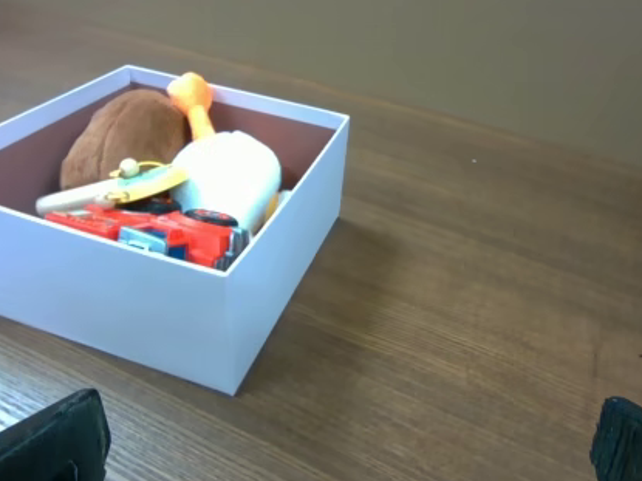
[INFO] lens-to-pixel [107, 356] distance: 29.7 cm.
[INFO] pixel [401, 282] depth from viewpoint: 36.3 cm.
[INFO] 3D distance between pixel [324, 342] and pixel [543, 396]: 13.7 cm.
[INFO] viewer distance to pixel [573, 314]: 34.8 cm.
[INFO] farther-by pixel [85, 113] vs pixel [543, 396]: 8.3 cm.
